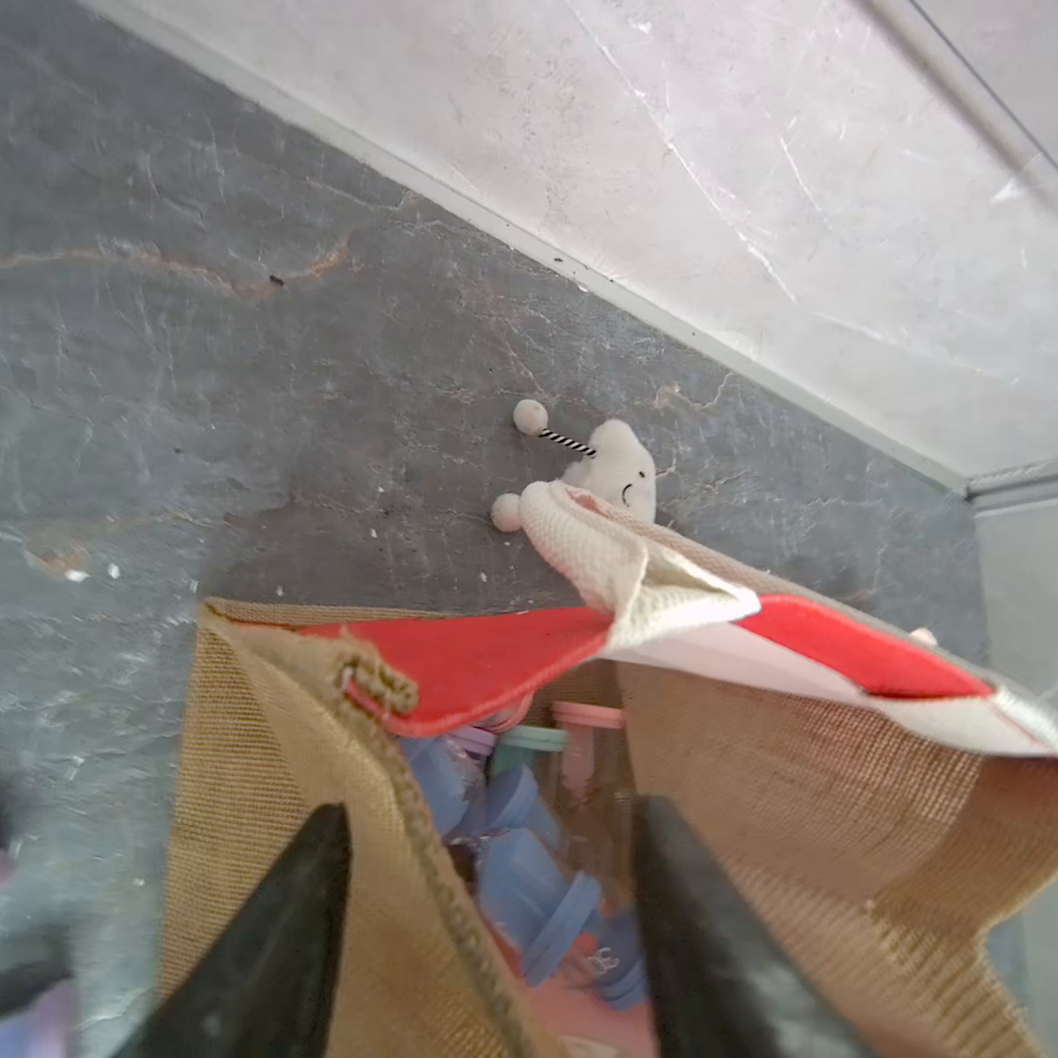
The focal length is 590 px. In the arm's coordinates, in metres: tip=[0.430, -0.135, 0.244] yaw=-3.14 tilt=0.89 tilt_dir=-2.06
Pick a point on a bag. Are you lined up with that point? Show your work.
Bag: at (890, 795)
Where the gripper would land if lowered straight down: (254, 747)
Offset right in the picture ≈ 0.161 m
Offset up in the picture ≈ -0.008 m
Picture right, in the arm's axes = (cos(yaw), sin(yaw)) = (cos(-3.14), sin(-3.14)) = (-1.000, -0.002)
Picture up, in the arm's axes = (-sin(yaw), cos(yaw)) = (0.002, -1.000)
Move = offset right * picture right + offset up * picture up = 0.161 * (-1.000, -0.002) + (-0.008) * (0.002, -1.000) = (-0.161, 0.008) m
Target = tip + move = (0.430, -0.135) + (-0.161, 0.008) = (0.269, -0.127) m
Length of the move = sqrt((-0.161)^2 + 0.008^2) = 0.161 m
Lined up (within 0.02 m)? 0.161 >= 0.02, so no
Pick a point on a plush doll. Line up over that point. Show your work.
Plush doll: at (613, 472)
Where the gripper would land if lowered straight down: (254, 747)
Offset right in the picture ≈ 0.190 m
Offset up in the picture ≈ 0.148 m
Picture right, in the arm's axes = (cos(yaw), sin(yaw)) = (cos(-3.14), sin(-3.14)) = (-1.000, -0.002)
Picture up, in the arm's axes = (-sin(yaw), cos(yaw)) = (0.002, -1.000)
Move = offset right * picture right + offset up * picture up = 0.190 * (-1.000, -0.002) + 0.148 * (0.002, -1.000) = (-0.190, -0.148) m
Target = tip + move = (0.430, -0.135) + (-0.190, -0.148) = (0.240, -0.283) m
Length of the move = sqrt((-0.190)^2 + (-0.148)^2) = 0.241 m
Lined up to begin with (within 0.02 m)? 0.241 >= 0.02, so no
